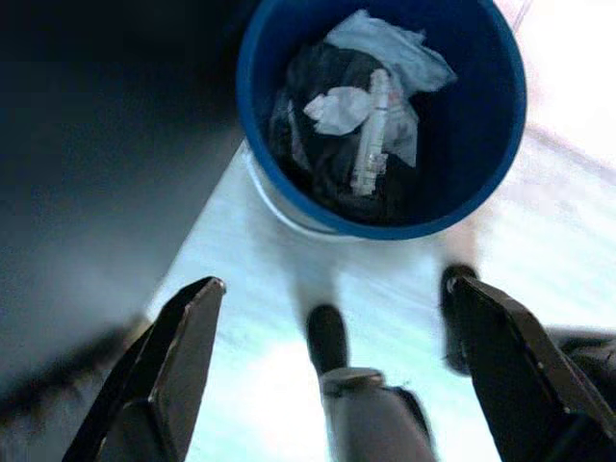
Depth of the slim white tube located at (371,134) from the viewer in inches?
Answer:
around 19.8 inches
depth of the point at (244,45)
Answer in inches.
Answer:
around 14.9 inches
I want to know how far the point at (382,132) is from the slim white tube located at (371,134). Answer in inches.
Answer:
around 0.7 inches
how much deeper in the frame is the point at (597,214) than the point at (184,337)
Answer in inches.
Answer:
around 23.8 inches
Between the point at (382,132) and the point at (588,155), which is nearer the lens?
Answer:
the point at (382,132)
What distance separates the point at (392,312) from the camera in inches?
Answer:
around 25.9 inches
